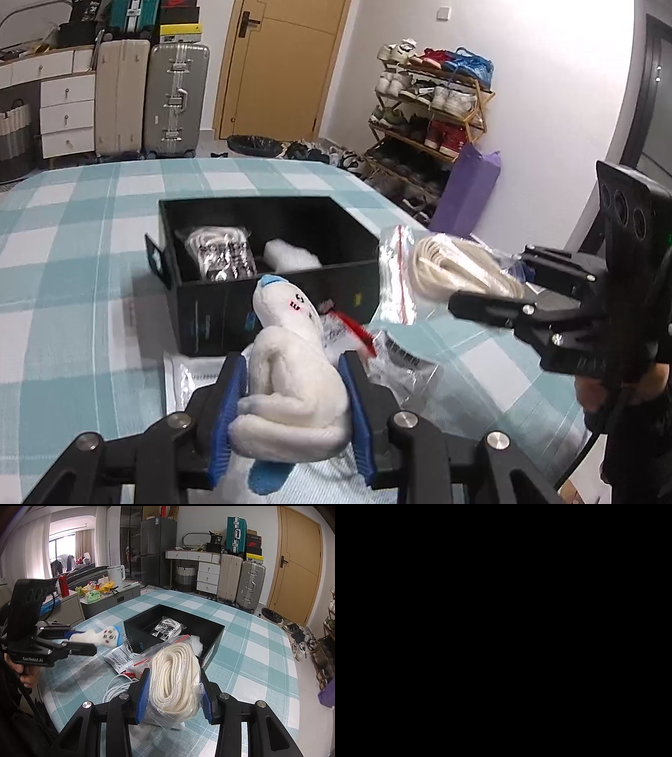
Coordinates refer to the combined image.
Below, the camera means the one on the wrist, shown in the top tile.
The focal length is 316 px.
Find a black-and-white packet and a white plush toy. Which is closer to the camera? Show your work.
Black-and-white packet: at (222, 256), depth ≈ 25.9 cm
White plush toy: at (291, 374), depth ≈ 9.6 cm
Depths: 9.6 < 25.9
Answer: white plush toy
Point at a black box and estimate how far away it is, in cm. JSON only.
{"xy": [214, 307], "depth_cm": 19.1}
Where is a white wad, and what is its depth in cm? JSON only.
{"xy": [294, 259], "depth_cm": 30.5}
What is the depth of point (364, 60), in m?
1.960
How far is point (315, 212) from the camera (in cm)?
32.8
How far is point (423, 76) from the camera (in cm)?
141.0
